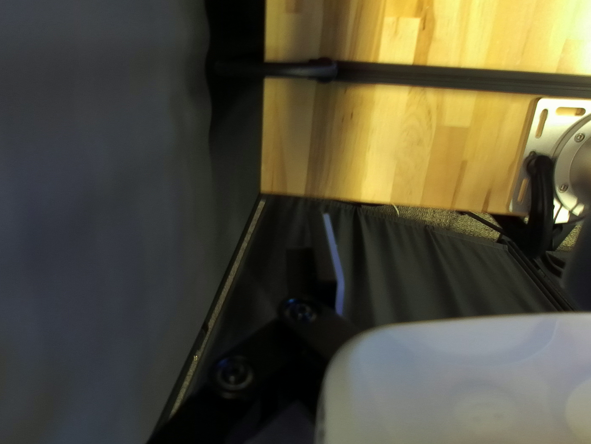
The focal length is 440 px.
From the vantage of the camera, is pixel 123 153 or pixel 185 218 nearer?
pixel 123 153

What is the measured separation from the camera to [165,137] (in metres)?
0.493

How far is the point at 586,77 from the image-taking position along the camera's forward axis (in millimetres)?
452

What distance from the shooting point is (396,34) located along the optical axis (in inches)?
17.69

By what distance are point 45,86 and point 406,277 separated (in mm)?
836

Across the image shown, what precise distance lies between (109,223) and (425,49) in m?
0.357

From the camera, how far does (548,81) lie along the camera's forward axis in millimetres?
454

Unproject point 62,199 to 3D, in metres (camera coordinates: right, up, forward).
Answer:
(-0.182, 0.017, 0.330)

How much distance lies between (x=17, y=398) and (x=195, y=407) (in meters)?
0.302

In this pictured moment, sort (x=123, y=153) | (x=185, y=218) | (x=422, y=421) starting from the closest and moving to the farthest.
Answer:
(x=422, y=421) < (x=123, y=153) < (x=185, y=218)

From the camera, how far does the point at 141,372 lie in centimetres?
50.9

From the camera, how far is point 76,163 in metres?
0.343

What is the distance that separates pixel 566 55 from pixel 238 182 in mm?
535

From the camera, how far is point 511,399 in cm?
6.6

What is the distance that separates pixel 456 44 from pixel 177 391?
1.826 ft

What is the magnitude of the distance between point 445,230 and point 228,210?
2.245ft

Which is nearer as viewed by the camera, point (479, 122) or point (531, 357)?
point (531, 357)

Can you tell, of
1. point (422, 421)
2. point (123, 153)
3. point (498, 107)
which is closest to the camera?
point (422, 421)

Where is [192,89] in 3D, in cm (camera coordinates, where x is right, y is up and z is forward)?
(-13.2, 16.9, 55.4)

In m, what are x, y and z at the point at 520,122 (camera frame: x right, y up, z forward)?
(0.236, 0.105, 0.475)

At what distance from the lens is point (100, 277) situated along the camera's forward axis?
0.397 meters

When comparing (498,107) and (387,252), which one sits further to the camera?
(387,252)

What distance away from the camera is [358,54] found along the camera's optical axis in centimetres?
45.9
